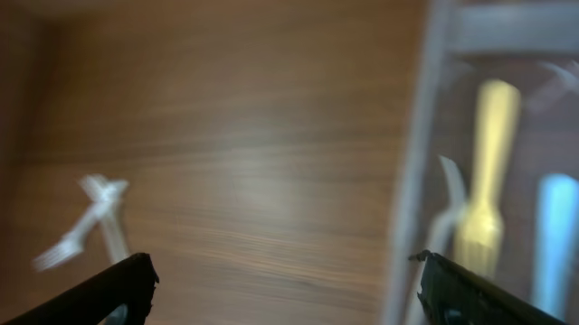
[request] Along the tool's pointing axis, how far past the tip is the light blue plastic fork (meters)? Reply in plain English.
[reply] Projected onto the approach axis, the distance from the fingertips to the light blue plastic fork comes to 0.118 metres.
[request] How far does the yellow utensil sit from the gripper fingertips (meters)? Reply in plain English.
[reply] The gap between the jaw tips and the yellow utensil is about 0.215 metres.
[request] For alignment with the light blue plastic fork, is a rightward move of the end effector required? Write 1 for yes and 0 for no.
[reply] 1
